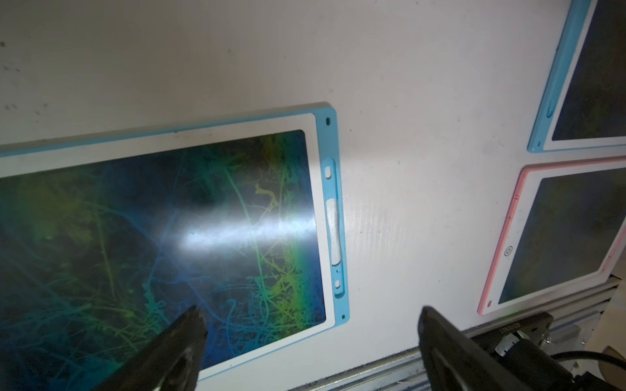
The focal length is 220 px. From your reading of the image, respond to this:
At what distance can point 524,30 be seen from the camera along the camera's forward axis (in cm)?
17.7

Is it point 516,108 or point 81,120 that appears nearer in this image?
point 81,120

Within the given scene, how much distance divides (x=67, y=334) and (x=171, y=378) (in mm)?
128

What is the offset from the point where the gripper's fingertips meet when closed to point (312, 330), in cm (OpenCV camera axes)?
(0.1, 7.0, 11.1)

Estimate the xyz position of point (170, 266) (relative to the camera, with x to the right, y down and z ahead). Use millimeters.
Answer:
(-96, 46, 148)

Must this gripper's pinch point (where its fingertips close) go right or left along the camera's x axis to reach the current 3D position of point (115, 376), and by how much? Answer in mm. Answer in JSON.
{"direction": "left", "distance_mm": 55}

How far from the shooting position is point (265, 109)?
139 millimetres

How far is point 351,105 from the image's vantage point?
0.506ft

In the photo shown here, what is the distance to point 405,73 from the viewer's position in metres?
0.159

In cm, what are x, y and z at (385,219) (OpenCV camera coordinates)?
(6.6, 2.2, 19.5)

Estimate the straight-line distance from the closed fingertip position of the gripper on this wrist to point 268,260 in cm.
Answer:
8.2

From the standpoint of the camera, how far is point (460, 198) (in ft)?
0.703

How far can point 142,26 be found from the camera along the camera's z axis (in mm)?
110

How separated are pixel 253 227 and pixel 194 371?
0.272 ft

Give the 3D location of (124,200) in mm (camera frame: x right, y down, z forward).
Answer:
(-110, 4, 128)

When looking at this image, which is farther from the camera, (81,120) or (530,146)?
(530,146)

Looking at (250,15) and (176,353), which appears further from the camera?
(250,15)

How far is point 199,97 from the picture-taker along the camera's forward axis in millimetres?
126

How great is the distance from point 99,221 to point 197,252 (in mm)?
56

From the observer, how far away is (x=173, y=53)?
117 mm

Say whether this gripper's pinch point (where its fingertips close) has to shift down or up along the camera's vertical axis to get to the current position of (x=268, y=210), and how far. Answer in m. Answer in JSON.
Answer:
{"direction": "up", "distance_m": 0.039}

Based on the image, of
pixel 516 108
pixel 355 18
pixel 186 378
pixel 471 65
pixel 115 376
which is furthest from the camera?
pixel 516 108

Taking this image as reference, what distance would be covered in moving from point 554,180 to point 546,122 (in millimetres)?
77

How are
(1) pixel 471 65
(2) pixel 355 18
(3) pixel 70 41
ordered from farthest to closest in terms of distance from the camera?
(1) pixel 471 65 → (2) pixel 355 18 → (3) pixel 70 41

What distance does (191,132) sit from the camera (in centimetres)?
12.9

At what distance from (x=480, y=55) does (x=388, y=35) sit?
86mm

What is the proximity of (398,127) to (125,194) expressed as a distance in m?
0.188
